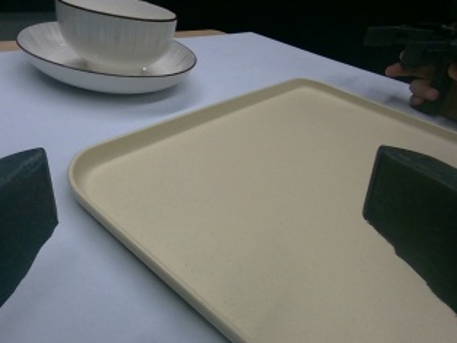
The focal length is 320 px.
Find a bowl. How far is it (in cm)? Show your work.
Location: (117, 28)
Endpoints: (62, 35), (173, 35)
Size in pixels = 173 - 62 = 111 px
Actual size ~ 10.0 cm
Distance from the camera = focal length * actual size / size in pixels = 320 * 10.0 / 111 = 28.8 cm
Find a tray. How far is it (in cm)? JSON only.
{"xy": [225, 190], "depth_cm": 20.7}
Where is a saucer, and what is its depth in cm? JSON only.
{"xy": [113, 81], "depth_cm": 26.4}
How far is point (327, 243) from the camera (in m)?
0.18
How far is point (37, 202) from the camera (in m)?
0.08
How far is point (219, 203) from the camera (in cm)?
19.5
